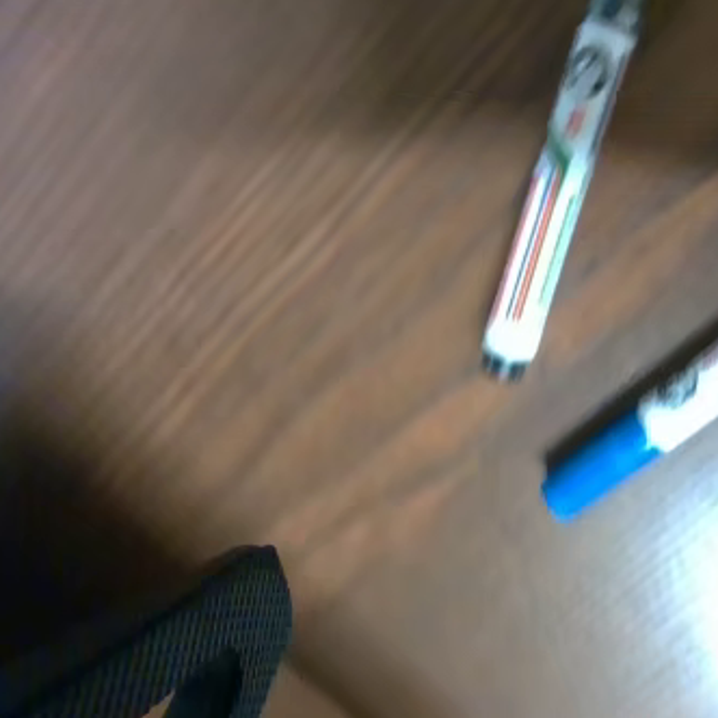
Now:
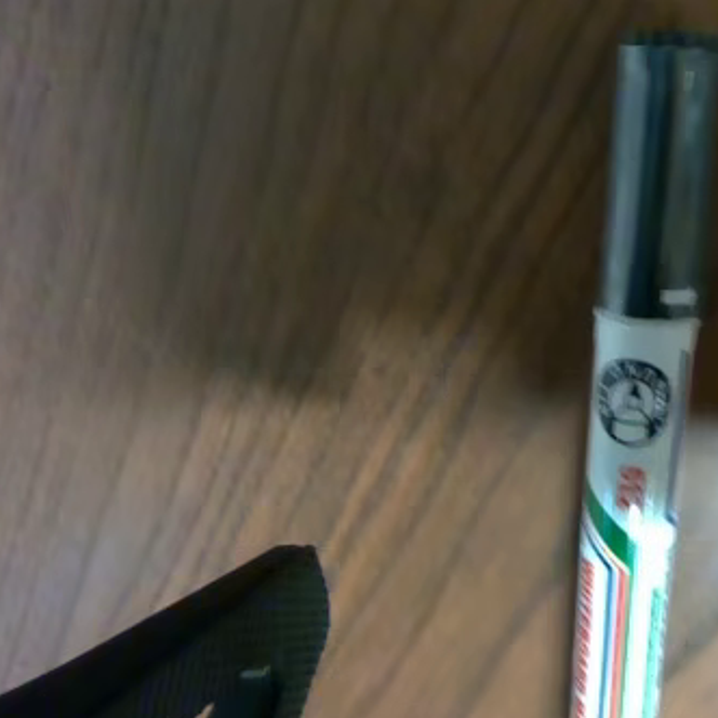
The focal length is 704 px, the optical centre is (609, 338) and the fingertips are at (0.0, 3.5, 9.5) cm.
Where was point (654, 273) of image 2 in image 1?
[619, 0]
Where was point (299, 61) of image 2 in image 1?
out of view
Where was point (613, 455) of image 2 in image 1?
[569, 103]
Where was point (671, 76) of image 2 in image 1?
out of view
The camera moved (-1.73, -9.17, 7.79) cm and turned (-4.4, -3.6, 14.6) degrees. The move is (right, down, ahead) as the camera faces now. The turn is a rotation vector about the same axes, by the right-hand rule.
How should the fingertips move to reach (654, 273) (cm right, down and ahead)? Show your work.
Match in image 1: (619, 0)
Lens distortion: small
Without the rotation = (619, 0) rotated by (4.4, 3.6, -14.6) degrees = (568, -65)
Parallax in y = -65 - 273 = -338 px
Pixels from centre = -65 - 338 = -403 px
Depth = (focal length * move down - pixels from centre * move ahead) / parallax = (704 * (-9.17) - (-403) * 7.79) / (-338) = (-6455.68 - (-3139.37)) / (-338) = -3316.31 / (-338) = 9.8 cm
Right of the camera = (x - centre x) * depth / focal length = (654 - 609) * 9.8 / 704 = 0.6 cm
Down from the camera = (y - centre y) * depth / focal length = (273 - 338) * 9.8 / 704 = -0.9 cm
From the fingertips = (right, down, depth) - fingertips = (0.6, -0.9, 9.8) - (0.0, 3.5, 9.5) = (0.6, -4.4, 0.3) cm
Between the fingers? no
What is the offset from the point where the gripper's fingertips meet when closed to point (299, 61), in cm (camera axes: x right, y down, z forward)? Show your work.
Match in image 1: out of view, so can't triangulate
Estimated depth ~ 11.2 cm
Right of the camera = (x - centre x) * depth / focal length = (299 - 609) * 11.2 / 704 = -4.9 cm
Down from the camera = (y - centre y) * depth / focal length = (61 - 338) * 11.2 / 704 = -4.4 cm
From the fingertips = (right, down, depth) - fingertips = (-4.9, -4.4, 11.2) - (0.0, 3.5, 9.5) = (-4.9, -7.9, 1.7) cm
Between the fingers? no
